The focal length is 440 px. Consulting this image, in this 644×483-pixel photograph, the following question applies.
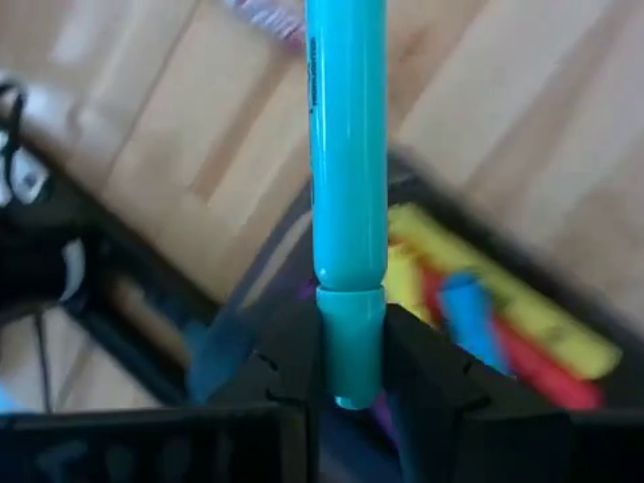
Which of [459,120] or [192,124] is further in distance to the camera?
[192,124]

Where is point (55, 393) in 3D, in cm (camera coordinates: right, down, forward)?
(-20.5, 11.7, 32.8)

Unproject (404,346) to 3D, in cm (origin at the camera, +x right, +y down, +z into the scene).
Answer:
(1.5, 2.0, 8.0)

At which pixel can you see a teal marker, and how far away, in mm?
(342, 188), 85 mm

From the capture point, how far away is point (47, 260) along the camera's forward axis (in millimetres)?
248

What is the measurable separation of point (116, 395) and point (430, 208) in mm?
245

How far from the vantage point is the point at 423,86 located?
22.0cm

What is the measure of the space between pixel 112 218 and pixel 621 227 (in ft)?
0.944

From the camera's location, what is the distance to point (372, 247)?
0.284 feet

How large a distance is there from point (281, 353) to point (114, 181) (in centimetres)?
25.0

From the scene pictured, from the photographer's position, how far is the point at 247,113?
249 mm

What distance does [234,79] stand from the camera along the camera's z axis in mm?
249

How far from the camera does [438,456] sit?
6.6cm

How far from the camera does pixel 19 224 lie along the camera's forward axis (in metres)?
0.235

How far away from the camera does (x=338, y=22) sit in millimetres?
80

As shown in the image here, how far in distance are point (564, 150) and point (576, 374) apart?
103mm

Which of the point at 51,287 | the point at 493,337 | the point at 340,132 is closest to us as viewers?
the point at 340,132
